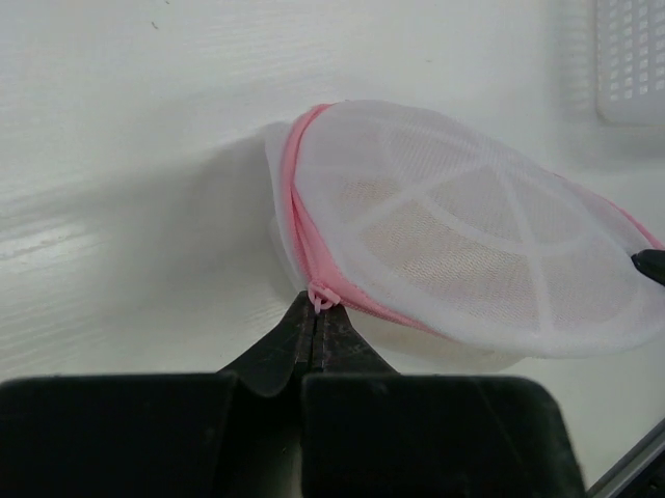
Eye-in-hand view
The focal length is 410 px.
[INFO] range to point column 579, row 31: 369 millimetres
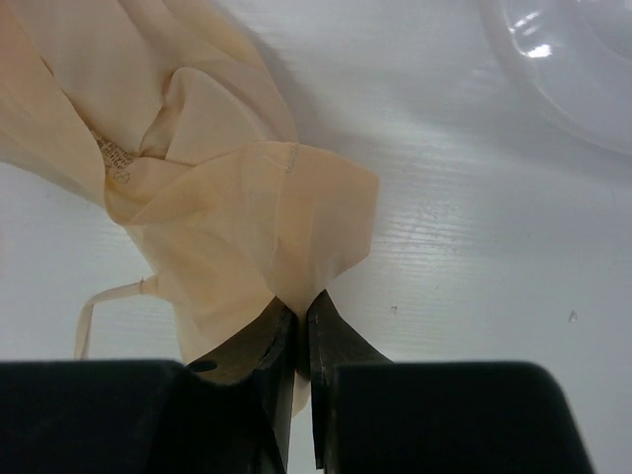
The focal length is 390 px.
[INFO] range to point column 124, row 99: 159 millimetres
